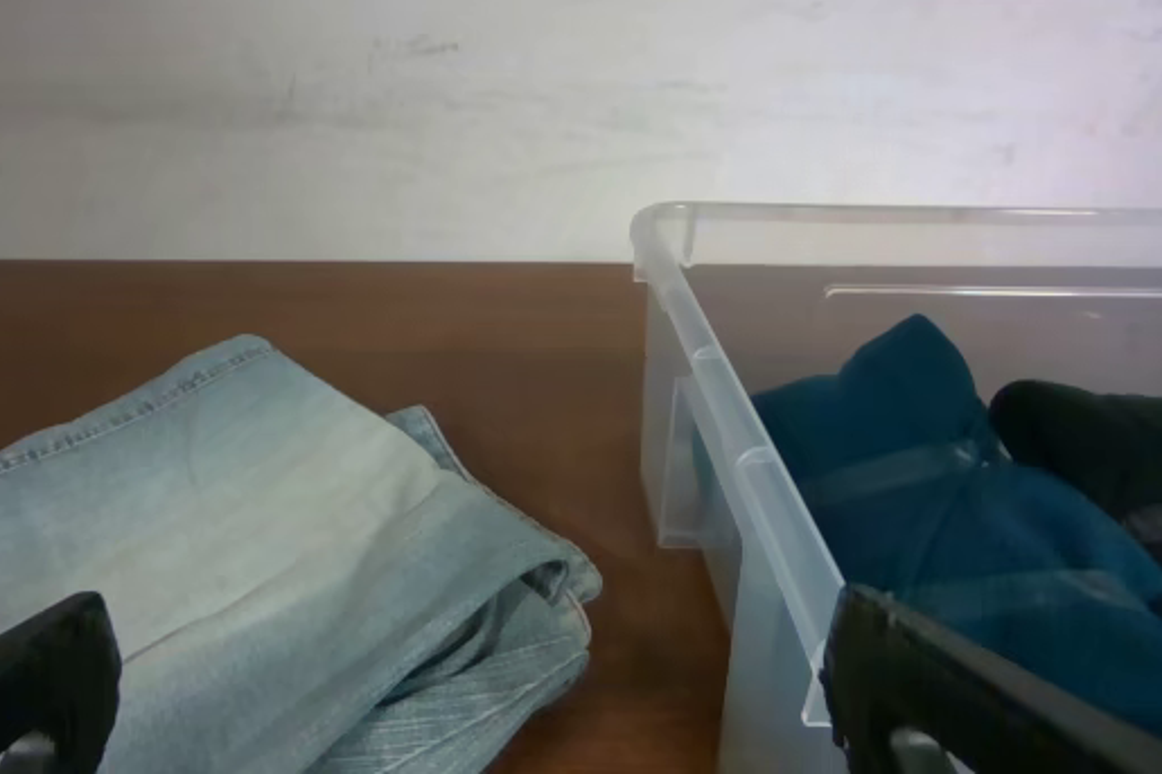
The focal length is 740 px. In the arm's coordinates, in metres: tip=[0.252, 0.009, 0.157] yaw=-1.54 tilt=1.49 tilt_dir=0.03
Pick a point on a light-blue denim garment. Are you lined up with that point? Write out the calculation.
Light-blue denim garment: pixel (344, 601)
Spot straight below the gripper: below the image
Error right in the image ≈ -0.047 m
Error up in the image ≈ 0.120 m
Image right, in the arm's axes = (cos(yaw), sin(yaw)) = (cos(-1.54), sin(-1.54)) = (0.031, -1.000)
Image up, in the arm's axes = (-sin(yaw), cos(yaw)) = (1.000, 0.031)
Move = error right × image right + error up × image up = -0.047 × (0.031, -1.000) + 0.120 × (1.000, 0.031) = (0.119, 0.051) m
New position = tip + move = (0.252, 0.009) + (0.119, 0.051) = (0.371, 0.060) m
Distance to move = √(0.119² + 0.051²) = 0.129 m
Lined up (within 0.02 m)? 0.129 ≥ 0.02, so no
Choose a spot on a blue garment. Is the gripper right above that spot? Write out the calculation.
Blue garment: pixel (955, 526)
Spot straight below the gripper: below the image
Error right in the image ≈ 0.161 m
Error up in the image ≈ 0.117 m
Image right, in the arm's axes = (cos(yaw), sin(yaw)) = (cos(-1.54), sin(-1.54)) = (0.031, -1.000)
Image up, in the arm's axes = (-sin(yaw), cos(yaw)) = (1.000, 0.031)
Move = error right × image right + error up × image up = 0.161 × (0.031, -1.000) + 0.117 × (1.000, 0.031) = (0.122, -0.157) m
New position = tip + move = (0.252, 0.009) + (0.122, -0.157) = (0.374, -0.148) m
Distance to move = √(0.122² + (-0.157)²) = 0.199 m
Lined up (within 0.02 m)? 0.199 ≥ 0.02, so no
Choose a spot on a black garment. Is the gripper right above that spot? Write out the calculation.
Black garment: pixel (1115, 443)
Spot straight below the gripper: below the image
Error right in the image ≈ 0.237 m
Error up in the image ≈ 0.153 m
Image right, in the arm's axes = (cos(yaw), sin(yaw)) = (cos(-1.54), sin(-1.54)) = (0.031, -1.000)
Image up, in the arm's axes = (-sin(yaw), cos(yaw)) = (1.000, 0.031)
Move = error right × image right + error up × image up = 0.237 × (0.031, -1.000) + 0.153 × (1.000, 0.031) = (0.160, -0.232) m
New position = tip + move = (0.252, 0.009) + (0.160, -0.232) = (0.412, -0.223) m
Distance to move = √(0.160² + (-0.232)²) = 0.282 m
Lined up (within 0.02 m)? 0.282 ≥ 0.02, so no
